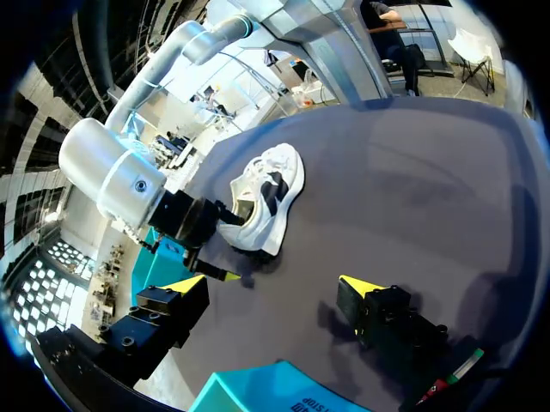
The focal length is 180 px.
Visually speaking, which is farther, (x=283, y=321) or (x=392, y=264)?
(x=283, y=321)

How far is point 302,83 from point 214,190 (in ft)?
7.54

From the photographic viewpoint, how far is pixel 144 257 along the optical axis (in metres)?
0.70

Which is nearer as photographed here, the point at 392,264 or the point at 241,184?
the point at 392,264

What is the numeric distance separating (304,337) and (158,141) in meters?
5.66

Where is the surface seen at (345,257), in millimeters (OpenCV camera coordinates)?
(114, 74, 264)

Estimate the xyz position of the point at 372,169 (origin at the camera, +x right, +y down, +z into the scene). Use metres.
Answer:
(0.190, -0.078, 0.305)

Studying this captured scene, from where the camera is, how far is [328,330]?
21.8 centimetres

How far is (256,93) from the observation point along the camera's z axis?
308.7 centimetres

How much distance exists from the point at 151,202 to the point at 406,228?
1.183 feet

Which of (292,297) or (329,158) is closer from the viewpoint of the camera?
(292,297)

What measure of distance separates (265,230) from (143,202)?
0.22 meters

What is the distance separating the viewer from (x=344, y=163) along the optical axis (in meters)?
0.36

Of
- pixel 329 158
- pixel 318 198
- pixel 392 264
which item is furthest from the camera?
pixel 329 158

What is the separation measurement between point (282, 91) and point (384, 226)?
385.8 centimetres

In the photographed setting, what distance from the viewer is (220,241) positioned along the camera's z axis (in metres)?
0.51

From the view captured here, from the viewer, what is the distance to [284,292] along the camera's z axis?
300 millimetres

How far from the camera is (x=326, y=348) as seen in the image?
0.20m

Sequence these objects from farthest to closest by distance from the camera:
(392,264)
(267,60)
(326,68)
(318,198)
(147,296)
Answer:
(267,60)
(326,68)
(318,198)
(392,264)
(147,296)

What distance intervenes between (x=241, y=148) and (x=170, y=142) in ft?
16.60

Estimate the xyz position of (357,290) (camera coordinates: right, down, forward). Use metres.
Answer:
(0.045, 0.043, 0.084)

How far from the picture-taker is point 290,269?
31.8 cm

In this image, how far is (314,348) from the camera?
0.21 metres
